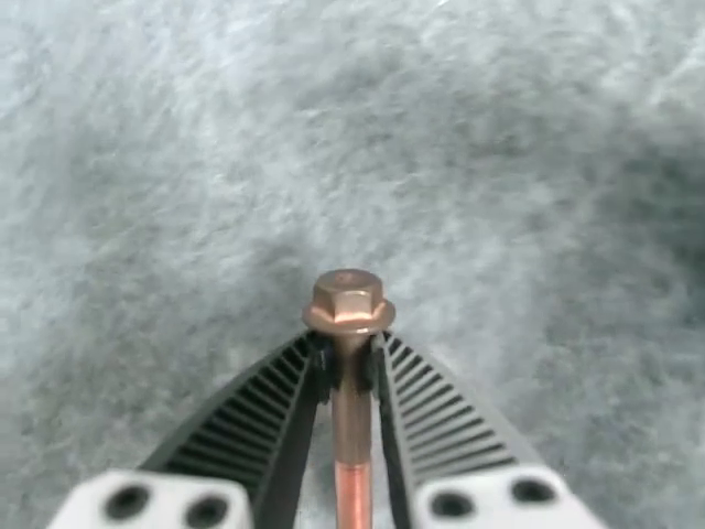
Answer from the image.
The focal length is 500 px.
From the camera, how far is the surface at (167,505), in millimeters? Return JSON. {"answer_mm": 71}
From the camera, how far is the surface at (639,76), in millimeters? Return JSON. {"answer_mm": 151}
From the camera, how far is the copper bolt at (349,319), in millimeters? Return JSON. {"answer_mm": 113}
